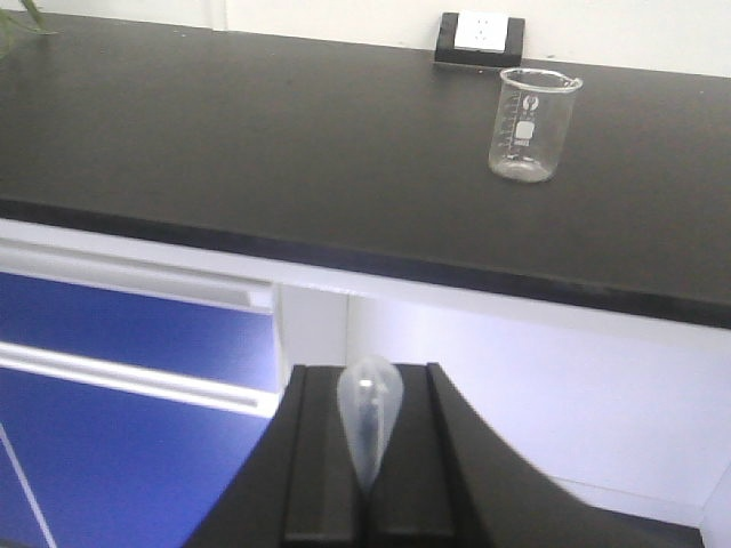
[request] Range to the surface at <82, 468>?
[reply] around 737 millimetres
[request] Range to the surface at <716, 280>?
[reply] around 428 millimetres
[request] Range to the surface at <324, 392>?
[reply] around 111 millimetres
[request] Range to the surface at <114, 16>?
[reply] around 1131 millimetres
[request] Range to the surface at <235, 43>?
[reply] around 1004 millimetres
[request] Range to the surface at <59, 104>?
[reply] around 691 millimetres
